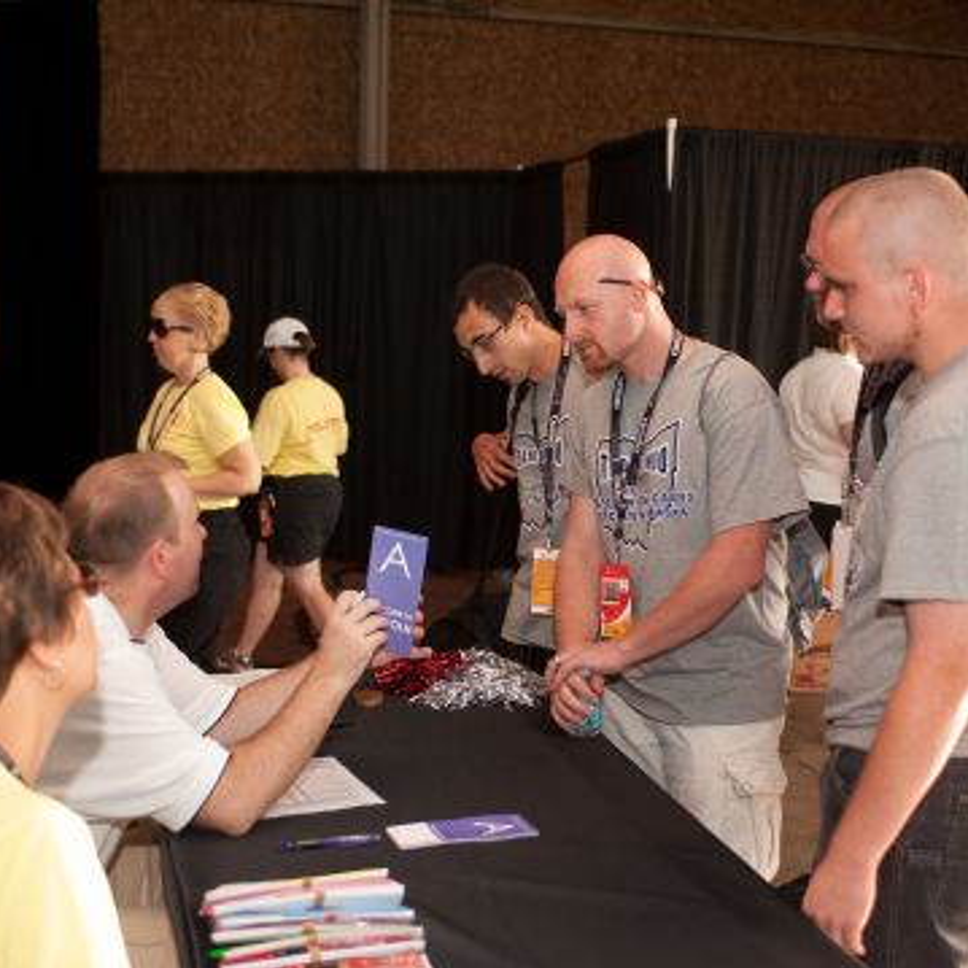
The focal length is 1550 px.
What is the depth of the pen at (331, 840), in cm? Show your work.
Opposite edges: (280, 847), (382, 837)
True size parallel to the image plane ~ 13.9 cm
Apparent size = sqrt((382 - 280)**2 + (847 - 837)**2) = 102 px
Distance from the camera = focal length * true size / apparent size = 1550 * 13.9 / 102 = 211.2 cm
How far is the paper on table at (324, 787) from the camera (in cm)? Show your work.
Opposite edges: (263, 816), (384, 801)
True size parallel to the image plane ~ 18.2 cm
Apparent size = sqrt((384 - 263)**2 + (816 - 801)**2) = 122 px
Distance from the camera = focal length * true size / apparent size = 1550 * 18.2 / 122 = 231.2 cm
